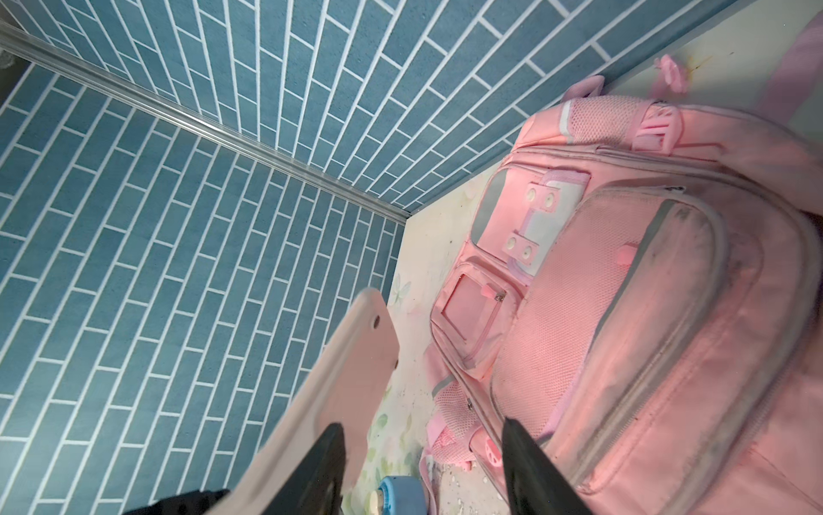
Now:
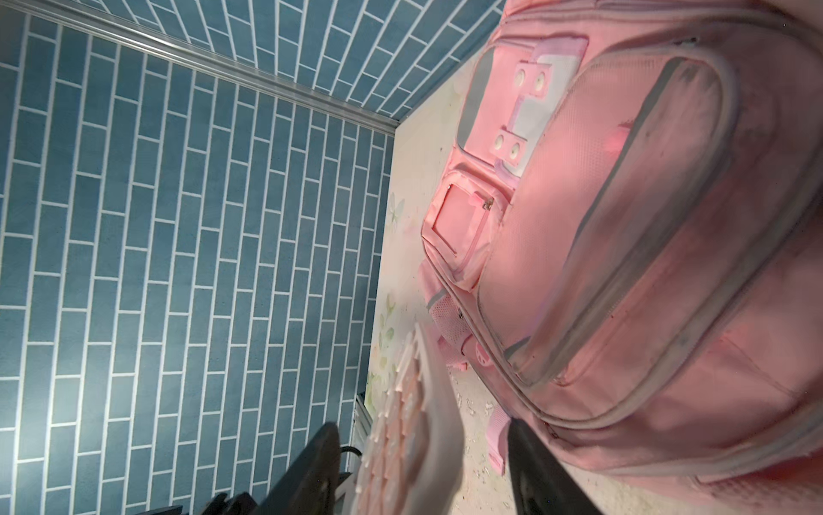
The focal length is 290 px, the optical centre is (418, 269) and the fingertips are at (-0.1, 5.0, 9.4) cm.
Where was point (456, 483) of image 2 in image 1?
out of view
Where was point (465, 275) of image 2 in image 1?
[477, 363]
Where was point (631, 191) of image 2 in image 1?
[645, 300]
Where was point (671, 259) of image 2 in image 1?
[689, 365]
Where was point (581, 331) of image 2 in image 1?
[609, 432]
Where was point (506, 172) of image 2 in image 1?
[519, 270]
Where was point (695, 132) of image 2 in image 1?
[696, 258]
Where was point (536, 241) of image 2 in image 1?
[552, 336]
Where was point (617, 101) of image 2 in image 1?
[622, 224]
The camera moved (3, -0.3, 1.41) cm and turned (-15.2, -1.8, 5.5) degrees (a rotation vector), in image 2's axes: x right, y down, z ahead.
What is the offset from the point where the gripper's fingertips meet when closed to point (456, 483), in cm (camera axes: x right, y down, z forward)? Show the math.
Match in image 1: out of view, so can't triangulate
Estimated depth ≈ 7.9 cm
Right of the camera ≈ 1.0 cm
Down from the camera ≈ 5.5 cm
From the fingertips = (right, down, depth) - fingertips = (1.0, 5.5, 7.9) - (-0.1, 5.0, 9.4) = (1.1, 0.5, -1.5) cm
Between the fingers? yes
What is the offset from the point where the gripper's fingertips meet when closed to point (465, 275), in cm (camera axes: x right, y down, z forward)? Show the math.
Match in image 1: (477, 363)
Lens distortion: small
With the camera's turn undone = (477, 363) rotated by (15.2, 1.8, -5.5) degrees = (488, 277)
Shift in x = 488 - 465 = 23 px
Pixels from centre = 488 - 418 = 70 px
Depth = (focal length · move right - pixels from centre · move ahead) / shift = (290 · 3 - 70 · 1.41) / 23 = (870 - 98.7) / 23 = 771.3 / 23 = 33.5 cm
Right of the camera = (x - centre x) · depth / focal length = (465 - 418) · 33.5 / 290 = 5.4 cm
Down from the camera = (y - centre y) · depth / focal length = (275 - 269) · 33.5 / 290 = 0.7 cm
From the fingertips = (right, down, depth) - fingertips = (5.4, 0.7, 33.5) - (-0.1, 5.0, 9.4) = (5.5, -4.3, 24.1) cm
Between the fingers? no
